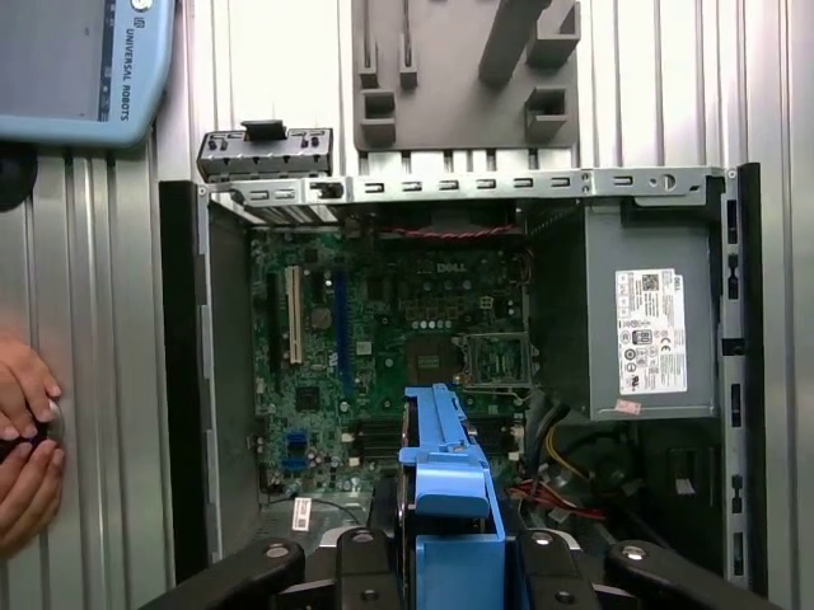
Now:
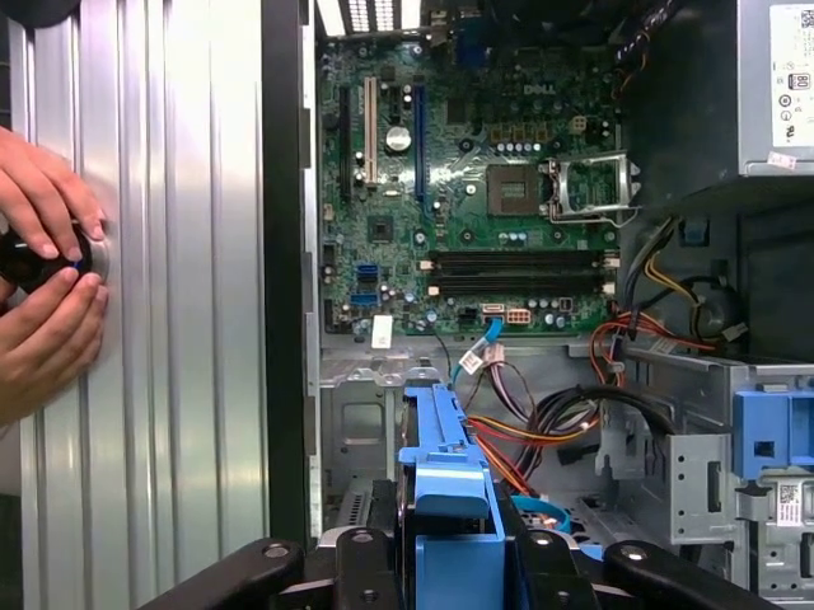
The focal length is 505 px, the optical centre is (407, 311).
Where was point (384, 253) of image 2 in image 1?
[312, 421]
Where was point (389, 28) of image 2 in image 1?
[311, 221]
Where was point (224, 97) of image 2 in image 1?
hidden
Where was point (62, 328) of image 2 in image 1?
[22, 499]
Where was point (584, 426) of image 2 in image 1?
hidden
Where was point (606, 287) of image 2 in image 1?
[511, 455]
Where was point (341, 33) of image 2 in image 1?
[267, 223]
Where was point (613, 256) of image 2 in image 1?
[520, 423]
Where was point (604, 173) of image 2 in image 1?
[513, 342]
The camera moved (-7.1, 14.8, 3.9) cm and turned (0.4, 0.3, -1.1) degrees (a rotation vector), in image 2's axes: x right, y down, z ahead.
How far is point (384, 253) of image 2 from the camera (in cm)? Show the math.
In image 1: (312, 421)
Lens distortion: small
With the camera's turn undone = (312, 421) rotated by (-0.4, -0.3, 1.1) degrees = (307, 423)
Shift in y = 423 - 253 = 170 px
Pixels from centre = 423 - 311 = 112 px
Depth = (focal length * move down - pixels from centre * move ahead) / shift = (505 * 14.8 - 112 * 3.9) / 170 = (7474 - 436.8) / 170 = 7037.2 / 170 = 41.4 cm
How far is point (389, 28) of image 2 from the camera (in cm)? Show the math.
In image 1: (311, 221)
Lens distortion: small
With the camera's turn undone = (311, 221) rotated by (-0.4, -0.3, 1.1) degrees = (310, 223)
Shift in y = 223 - 28 = 195 px
Pixels from centre = 223 - 311 = -88 px
Depth = (focal length * move down - pixels from centre * move ahead) / shift = (505 * 14.8 - (-88) * 3.9) / 195 = (7474 - (-343.2)) / 195 = 7817.2 / 195 = 40.1 cm
